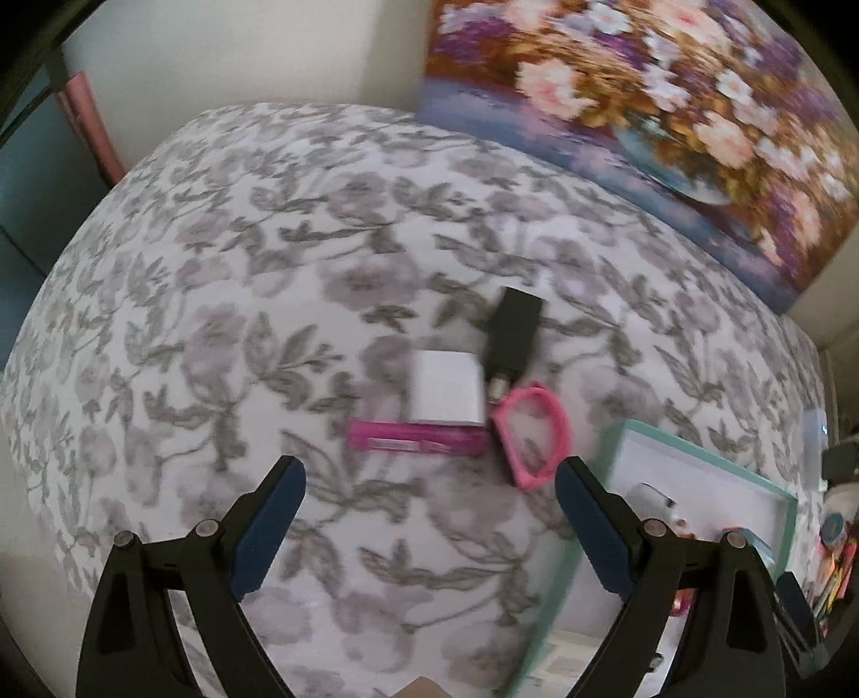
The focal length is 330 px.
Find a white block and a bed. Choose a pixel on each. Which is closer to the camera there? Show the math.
White block: pixel (449, 388), depth ~ 18.7 cm
Bed: pixel (226, 301), depth ~ 23.0 cm
Compare the depths: 18.7 < 23.0
Closer to the camera: white block
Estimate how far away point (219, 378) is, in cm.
20.8
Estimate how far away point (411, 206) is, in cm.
27.5
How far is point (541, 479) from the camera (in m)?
0.182
